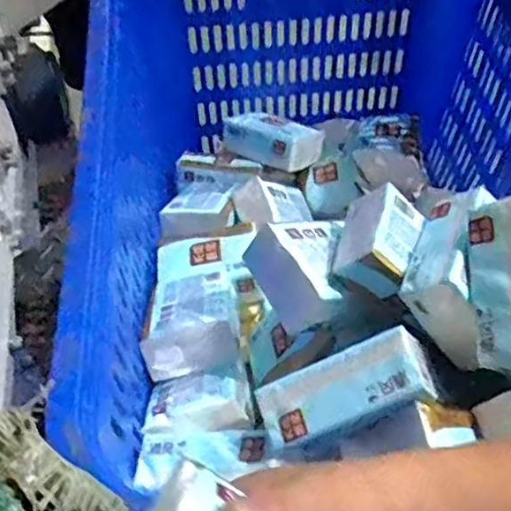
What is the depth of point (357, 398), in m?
0.45
